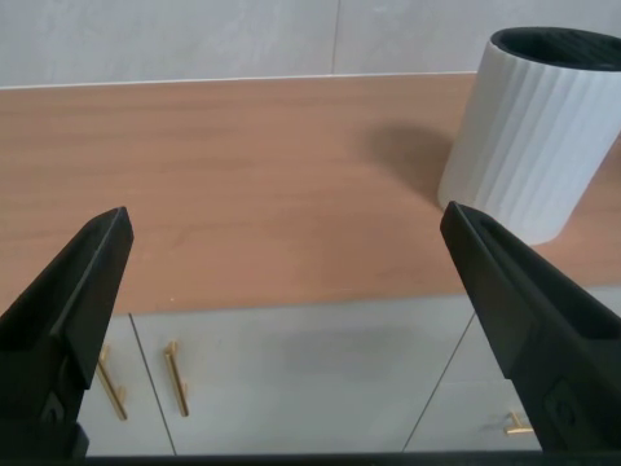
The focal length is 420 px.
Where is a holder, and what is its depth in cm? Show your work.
Location: (545, 130)
Endpoints: (473, 94), (606, 154)
Span in pixels = sqrt((606 - 473)^2 + (154 - 94)^2) = 146 px
Physical span ≈ 14.1 cm
Distance = focal length * physical span / span in pixels = 420 * 14.1 / 146 = 40.6 cm
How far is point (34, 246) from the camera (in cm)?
47.7
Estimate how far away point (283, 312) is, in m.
0.433
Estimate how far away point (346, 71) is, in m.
0.899
